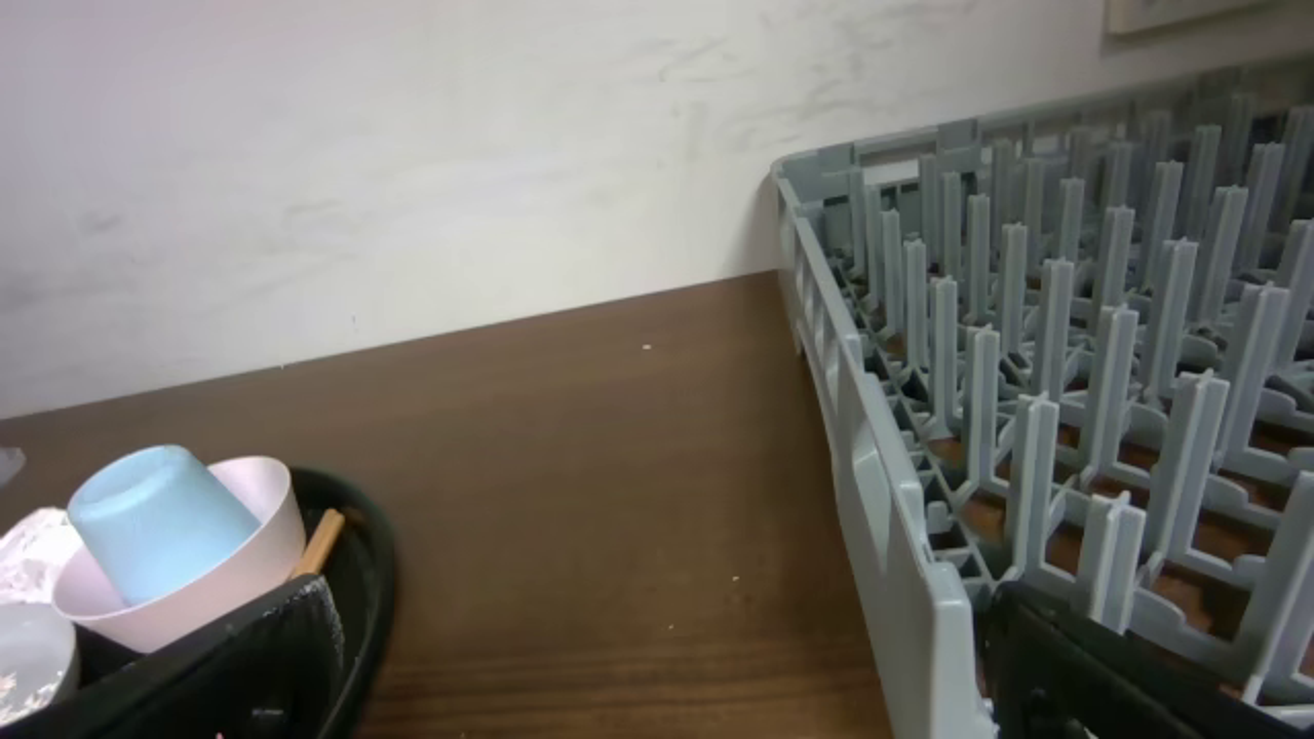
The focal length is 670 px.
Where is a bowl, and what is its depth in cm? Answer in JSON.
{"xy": [148, 625], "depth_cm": 31.7}
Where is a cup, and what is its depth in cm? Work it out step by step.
Pixel: (161, 522)
Opposite edges: (117, 460), (201, 574)
Size in the image = √((201 - 117)² + (574 - 460)²) = 142 px
Physical size ≈ 7.3 cm
Depth = focal length · physical size / size in the image = 670 · 7.3 / 142 = 34.4 cm
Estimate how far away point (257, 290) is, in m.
0.64
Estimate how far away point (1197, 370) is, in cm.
37.3
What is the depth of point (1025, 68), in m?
0.52
